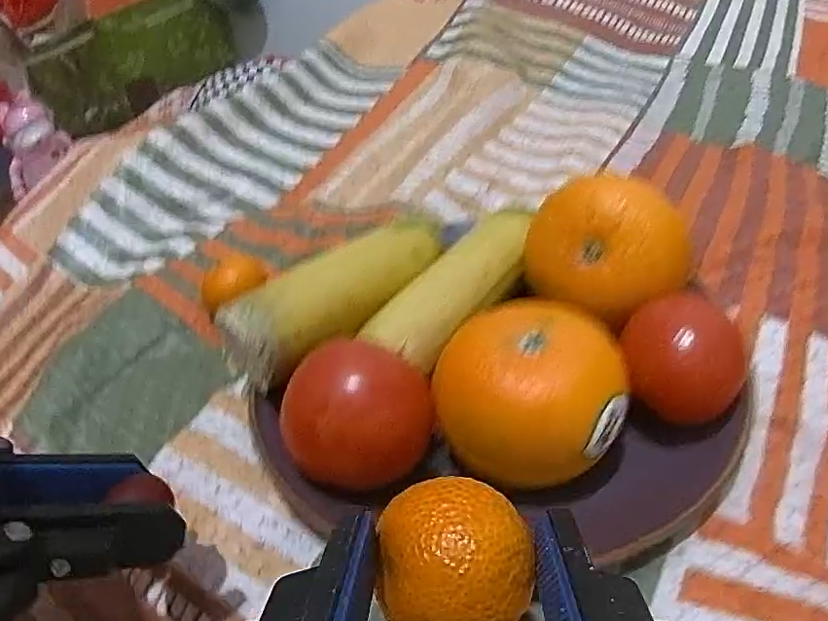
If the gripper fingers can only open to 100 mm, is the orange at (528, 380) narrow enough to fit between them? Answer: yes
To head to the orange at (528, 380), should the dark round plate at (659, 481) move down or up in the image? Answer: up
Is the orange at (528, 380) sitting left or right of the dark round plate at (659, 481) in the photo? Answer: left
